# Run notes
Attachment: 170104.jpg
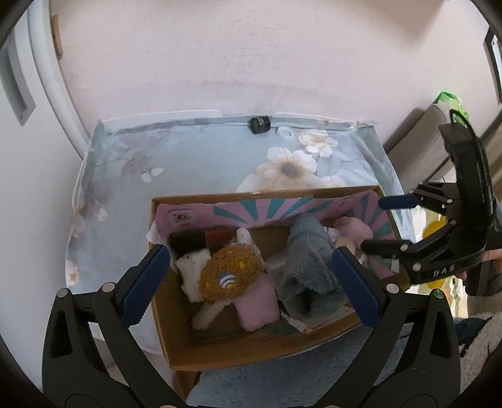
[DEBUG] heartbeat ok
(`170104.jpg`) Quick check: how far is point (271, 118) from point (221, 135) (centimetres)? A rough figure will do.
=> 12 cm
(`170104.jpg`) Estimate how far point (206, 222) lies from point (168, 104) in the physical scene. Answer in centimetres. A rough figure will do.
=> 23 cm
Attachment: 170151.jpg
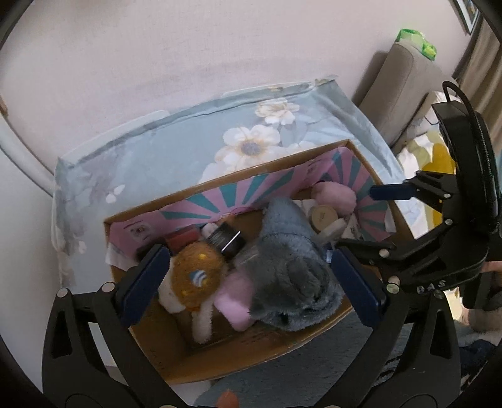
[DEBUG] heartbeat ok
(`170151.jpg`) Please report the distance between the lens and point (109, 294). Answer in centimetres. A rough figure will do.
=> 6 cm
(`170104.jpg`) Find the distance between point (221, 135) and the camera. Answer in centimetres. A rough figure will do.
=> 38 cm
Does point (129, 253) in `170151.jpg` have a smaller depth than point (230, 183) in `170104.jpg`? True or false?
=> true
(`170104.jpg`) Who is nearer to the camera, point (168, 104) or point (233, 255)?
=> point (233, 255)
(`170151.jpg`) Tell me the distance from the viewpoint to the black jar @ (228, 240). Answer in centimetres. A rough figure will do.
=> 22 cm
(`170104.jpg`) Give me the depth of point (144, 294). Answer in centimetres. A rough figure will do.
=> 8 cm
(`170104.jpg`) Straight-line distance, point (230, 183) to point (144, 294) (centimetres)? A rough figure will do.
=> 28 cm
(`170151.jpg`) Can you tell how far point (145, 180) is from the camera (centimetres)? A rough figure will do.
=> 30 cm
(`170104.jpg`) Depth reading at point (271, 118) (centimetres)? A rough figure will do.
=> 40 cm
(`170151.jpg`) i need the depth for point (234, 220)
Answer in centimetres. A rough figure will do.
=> 27 cm
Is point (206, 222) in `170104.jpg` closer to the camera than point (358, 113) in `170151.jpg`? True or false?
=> true
